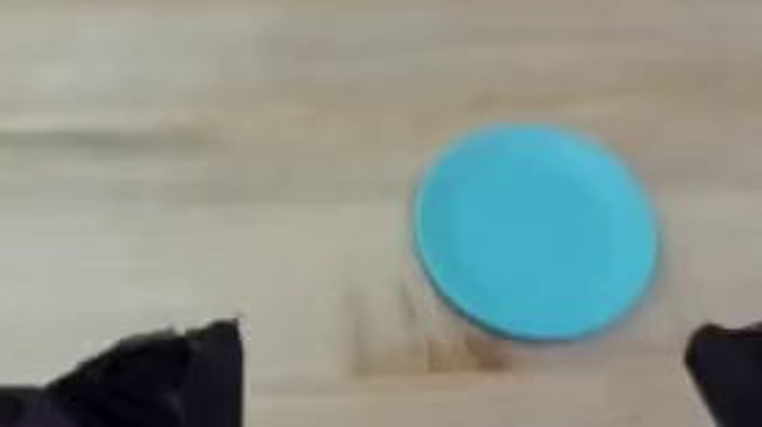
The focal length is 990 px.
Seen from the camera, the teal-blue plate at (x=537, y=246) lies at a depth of 19 inches.
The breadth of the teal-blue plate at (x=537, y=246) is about 5 inches.
